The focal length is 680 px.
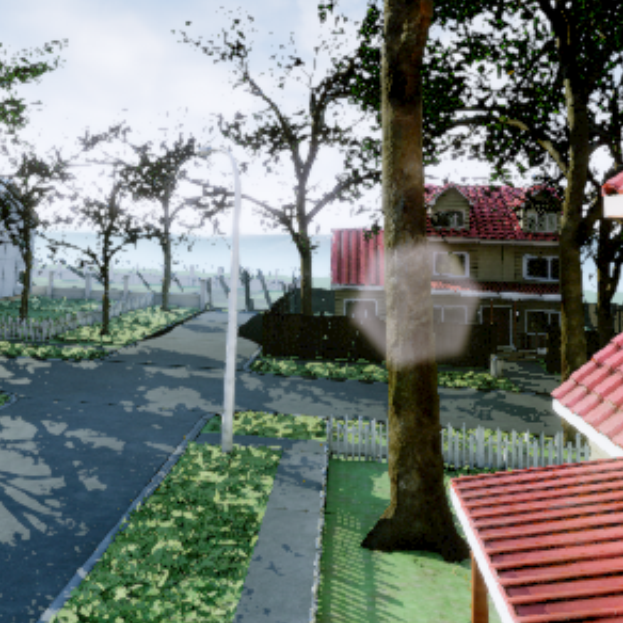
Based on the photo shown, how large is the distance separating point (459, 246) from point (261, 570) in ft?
97.2

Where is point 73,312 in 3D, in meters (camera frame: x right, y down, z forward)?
(-16.79, -0.17, 47.54)

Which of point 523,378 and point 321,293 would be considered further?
point 321,293

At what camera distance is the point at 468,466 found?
65.7 ft

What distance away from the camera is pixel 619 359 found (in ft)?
37.5

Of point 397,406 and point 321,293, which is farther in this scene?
point 321,293

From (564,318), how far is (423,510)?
33.2 ft

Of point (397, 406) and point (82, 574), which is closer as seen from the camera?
point (82, 574)

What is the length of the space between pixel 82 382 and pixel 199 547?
15.2 meters

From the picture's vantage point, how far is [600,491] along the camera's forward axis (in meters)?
6.49

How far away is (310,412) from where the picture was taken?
25.3 meters

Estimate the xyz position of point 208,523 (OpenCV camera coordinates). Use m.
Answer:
(-2.23, 4.17, 15.22)

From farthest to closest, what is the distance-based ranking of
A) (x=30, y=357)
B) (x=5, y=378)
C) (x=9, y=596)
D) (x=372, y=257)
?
(x=372, y=257), (x=30, y=357), (x=5, y=378), (x=9, y=596)

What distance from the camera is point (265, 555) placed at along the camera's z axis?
548 inches

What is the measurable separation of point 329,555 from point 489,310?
28487 millimetres

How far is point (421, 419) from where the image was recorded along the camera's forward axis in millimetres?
14558

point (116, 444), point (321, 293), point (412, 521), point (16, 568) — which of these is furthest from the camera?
point (321, 293)

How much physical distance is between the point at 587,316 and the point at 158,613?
163 feet

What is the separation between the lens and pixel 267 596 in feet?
41.0

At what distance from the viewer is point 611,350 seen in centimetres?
1196

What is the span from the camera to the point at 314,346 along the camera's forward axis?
119 ft

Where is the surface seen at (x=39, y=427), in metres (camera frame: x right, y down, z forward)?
(-8.33, 3.35, 21.23)

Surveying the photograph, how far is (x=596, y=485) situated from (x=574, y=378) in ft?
18.7
